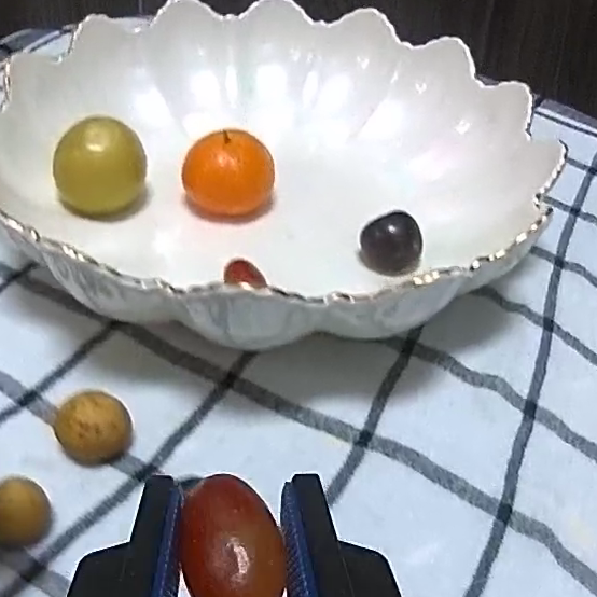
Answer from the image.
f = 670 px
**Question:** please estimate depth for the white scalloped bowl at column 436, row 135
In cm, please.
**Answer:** The camera is 35.4 centimetres from the white scalloped bowl at column 436, row 135.

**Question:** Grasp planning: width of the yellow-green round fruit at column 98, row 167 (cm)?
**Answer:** 4.6 centimetres

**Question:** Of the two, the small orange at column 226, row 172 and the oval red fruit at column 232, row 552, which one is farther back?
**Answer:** The small orange is the farther one.

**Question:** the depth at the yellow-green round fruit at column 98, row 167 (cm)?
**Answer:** Its depth is about 30.7 centimetres.

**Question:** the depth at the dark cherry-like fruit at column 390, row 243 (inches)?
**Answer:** Roughly 11.5 inches from the viewpoint.

